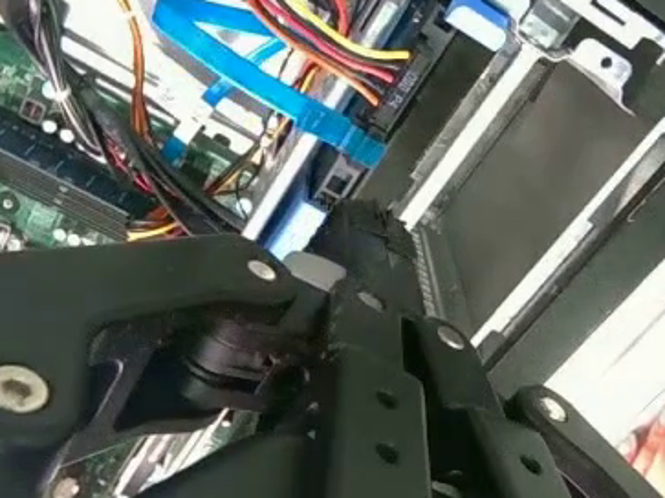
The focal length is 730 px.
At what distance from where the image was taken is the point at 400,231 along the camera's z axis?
6.24 inches

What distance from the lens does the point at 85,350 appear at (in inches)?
3.06

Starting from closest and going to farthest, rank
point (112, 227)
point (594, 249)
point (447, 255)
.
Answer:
1. point (594, 249)
2. point (447, 255)
3. point (112, 227)

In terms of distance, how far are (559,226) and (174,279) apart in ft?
0.577

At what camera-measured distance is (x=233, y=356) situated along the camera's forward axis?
11.4cm

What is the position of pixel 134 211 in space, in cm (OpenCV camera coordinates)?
(-9.3, -1.8, 34.3)

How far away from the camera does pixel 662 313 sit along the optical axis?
0.425 m

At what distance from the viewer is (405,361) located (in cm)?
12.5

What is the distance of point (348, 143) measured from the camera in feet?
0.685

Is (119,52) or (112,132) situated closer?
(112,132)

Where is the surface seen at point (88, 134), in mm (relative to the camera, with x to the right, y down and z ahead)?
(-100, -47, 299)

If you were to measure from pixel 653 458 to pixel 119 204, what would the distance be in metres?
0.344

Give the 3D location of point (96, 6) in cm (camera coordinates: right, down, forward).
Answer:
(-10.9, -11.2, 33.9)

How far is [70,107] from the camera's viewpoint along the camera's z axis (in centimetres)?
28.5

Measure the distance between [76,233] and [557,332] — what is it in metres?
0.262

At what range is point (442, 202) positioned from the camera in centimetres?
38.3

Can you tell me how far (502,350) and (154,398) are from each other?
148 mm

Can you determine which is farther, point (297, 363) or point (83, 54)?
point (83, 54)

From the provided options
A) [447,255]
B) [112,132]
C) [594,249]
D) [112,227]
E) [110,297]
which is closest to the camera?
[110,297]

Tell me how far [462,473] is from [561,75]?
0.871ft

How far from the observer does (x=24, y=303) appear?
0.079m

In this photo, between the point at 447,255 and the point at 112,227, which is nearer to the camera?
the point at 447,255
